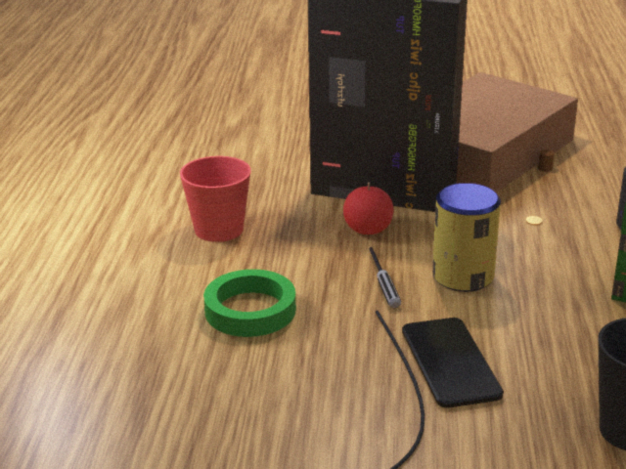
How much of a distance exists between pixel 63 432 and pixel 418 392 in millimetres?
357

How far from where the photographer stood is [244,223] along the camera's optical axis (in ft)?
4.609

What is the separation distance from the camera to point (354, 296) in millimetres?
1269

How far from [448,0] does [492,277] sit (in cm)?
33.9

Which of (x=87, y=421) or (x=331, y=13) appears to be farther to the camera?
(x=331, y=13)

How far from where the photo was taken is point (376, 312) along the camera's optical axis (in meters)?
1.234

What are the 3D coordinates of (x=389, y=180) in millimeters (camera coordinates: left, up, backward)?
(-103, 73, -1444)

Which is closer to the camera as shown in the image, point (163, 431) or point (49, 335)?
point (163, 431)

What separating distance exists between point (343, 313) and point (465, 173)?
0.351 m

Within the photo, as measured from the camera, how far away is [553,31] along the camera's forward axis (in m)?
2.065

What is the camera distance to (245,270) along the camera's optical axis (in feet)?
4.191

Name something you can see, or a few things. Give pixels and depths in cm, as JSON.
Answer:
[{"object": "can", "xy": [466, 236], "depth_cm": 123.3}, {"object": "screwdriver", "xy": [386, 283], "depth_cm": 126.6}]

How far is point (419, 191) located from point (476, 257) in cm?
21.3

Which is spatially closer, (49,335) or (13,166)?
(49,335)

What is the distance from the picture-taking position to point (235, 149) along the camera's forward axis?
5.334ft

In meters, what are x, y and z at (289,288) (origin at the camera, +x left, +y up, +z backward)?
(0.028, -0.062, -1.241)

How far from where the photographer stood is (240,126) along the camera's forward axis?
5.569 feet

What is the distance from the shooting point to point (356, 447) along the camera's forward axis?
3.410ft
